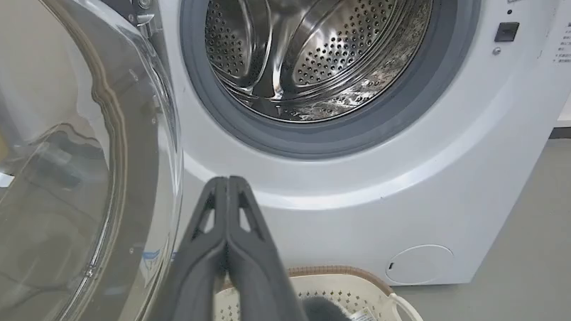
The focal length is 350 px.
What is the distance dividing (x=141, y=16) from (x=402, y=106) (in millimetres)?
347

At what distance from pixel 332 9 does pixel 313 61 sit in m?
0.12

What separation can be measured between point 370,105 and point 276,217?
0.22m

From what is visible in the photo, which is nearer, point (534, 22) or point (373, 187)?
point (534, 22)

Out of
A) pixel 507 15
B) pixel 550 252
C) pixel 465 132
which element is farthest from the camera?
pixel 550 252

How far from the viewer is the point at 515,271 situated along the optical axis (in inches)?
30.03

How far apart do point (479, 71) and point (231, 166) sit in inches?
13.62

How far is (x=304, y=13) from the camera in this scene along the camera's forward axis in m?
0.76

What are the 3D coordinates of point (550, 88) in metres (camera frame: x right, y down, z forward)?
(0.325, -0.089, 0.464)

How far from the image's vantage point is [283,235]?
1.891ft

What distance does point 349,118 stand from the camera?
0.51 m

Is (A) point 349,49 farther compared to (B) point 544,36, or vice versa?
(A) point 349,49

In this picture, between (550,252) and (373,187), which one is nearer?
(373,187)

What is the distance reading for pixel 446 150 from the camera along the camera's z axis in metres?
0.53

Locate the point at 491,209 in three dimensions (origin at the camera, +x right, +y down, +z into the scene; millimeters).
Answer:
(318, 76, 580)

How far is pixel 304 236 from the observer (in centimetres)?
58.5

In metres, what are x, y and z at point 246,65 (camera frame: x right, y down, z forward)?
(-0.095, -0.226, 0.824)

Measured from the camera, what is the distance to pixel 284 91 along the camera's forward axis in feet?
2.86

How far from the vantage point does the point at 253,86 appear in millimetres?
858

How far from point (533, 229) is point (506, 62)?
0.57m

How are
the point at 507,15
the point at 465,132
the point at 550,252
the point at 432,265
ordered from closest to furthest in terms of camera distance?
the point at 507,15, the point at 465,132, the point at 432,265, the point at 550,252

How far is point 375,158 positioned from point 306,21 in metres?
0.40

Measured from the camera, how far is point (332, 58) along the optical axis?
2.595ft
